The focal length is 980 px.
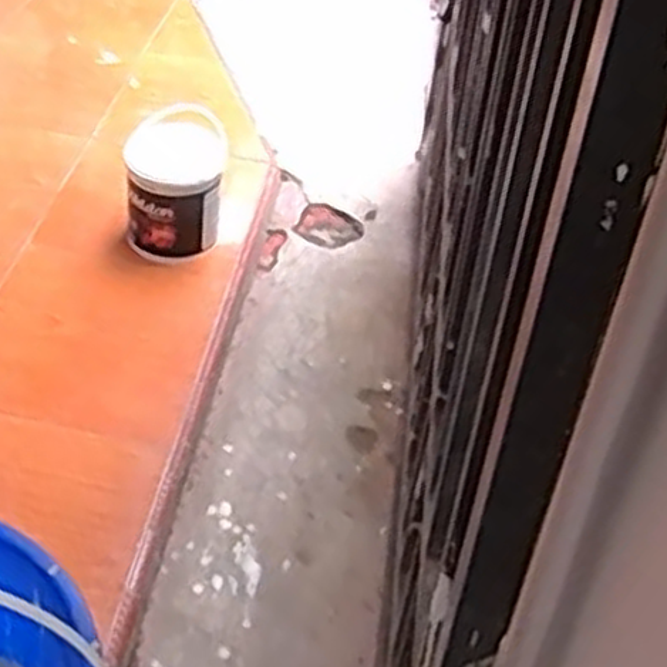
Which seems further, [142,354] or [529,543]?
[142,354]

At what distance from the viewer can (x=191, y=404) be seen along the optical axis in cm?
152.4

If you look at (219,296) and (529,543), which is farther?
(219,296)

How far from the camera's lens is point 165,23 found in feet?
7.604

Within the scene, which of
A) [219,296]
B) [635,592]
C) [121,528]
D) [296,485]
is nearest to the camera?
[635,592]

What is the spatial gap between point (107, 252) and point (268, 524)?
0.571m

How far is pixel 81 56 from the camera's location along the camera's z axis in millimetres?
2237

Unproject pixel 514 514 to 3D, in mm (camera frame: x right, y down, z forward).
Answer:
(99, 100, 609)

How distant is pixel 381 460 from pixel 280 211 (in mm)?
589

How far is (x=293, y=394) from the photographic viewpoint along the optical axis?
5.289 ft

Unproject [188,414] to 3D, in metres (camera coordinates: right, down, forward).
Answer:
(-0.219, 0.120, 1.495)

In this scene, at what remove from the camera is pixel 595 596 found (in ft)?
1.942

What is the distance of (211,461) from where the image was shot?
4.924 feet

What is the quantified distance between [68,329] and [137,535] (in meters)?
0.396

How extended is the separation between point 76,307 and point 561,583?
116.6 centimetres

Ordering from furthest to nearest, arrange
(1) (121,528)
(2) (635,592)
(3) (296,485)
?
(3) (296,485) > (1) (121,528) > (2) (635,592)

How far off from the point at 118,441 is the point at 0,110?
100.1 centimetres

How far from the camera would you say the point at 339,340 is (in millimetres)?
1692

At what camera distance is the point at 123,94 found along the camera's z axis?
2.101 meters

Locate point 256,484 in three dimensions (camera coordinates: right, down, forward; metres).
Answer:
(-0.117, 0.217, 1.491)

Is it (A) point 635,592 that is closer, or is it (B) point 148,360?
(A) point 635,592

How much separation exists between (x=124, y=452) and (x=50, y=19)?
54.53 inches

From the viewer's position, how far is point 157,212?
166.0 centimetres
